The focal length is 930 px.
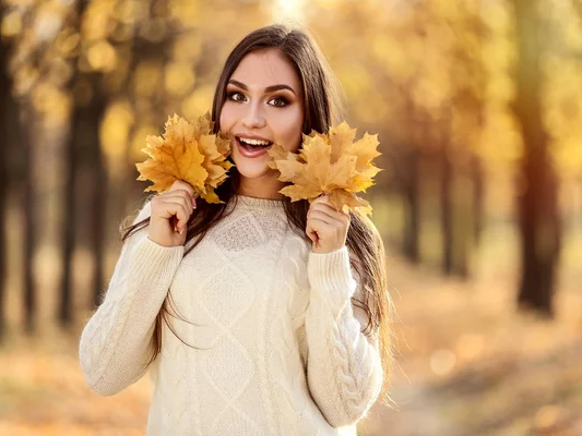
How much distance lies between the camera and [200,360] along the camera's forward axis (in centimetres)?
346

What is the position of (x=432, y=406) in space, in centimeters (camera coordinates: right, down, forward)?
(173, 230, 1141)

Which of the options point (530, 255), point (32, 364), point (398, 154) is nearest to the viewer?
point (32, 364)

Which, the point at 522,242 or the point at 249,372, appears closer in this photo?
the point at 249,372

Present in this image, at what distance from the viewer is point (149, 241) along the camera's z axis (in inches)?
138

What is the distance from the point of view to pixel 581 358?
12.5 m

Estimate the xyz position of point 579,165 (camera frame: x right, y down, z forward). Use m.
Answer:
(8.01, -1.47, 25.95)

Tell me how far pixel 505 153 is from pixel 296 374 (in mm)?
23588

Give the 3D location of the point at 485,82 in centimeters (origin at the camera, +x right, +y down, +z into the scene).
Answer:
(435, -304, 2088)

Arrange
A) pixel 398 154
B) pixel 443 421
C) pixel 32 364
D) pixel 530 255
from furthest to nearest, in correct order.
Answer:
pixel 398 154, pixel 530 255, pixel 32 364, pixel 443 421

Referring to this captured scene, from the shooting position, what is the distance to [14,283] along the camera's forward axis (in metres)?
27.9

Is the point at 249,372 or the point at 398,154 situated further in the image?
the point at 398,154

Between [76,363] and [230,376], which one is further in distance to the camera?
[76,363]

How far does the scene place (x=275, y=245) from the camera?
3668 mm

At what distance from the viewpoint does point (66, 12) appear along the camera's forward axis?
15.4 m

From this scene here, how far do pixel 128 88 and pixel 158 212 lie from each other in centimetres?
1481

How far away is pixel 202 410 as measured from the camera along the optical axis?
3433 millimetres

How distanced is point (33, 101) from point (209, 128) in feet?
50.0

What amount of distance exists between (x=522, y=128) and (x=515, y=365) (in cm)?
656

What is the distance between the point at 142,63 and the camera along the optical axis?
17901mm

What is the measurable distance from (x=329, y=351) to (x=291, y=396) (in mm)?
217

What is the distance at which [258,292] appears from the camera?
351 centimetres

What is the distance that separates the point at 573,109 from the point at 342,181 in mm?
16869
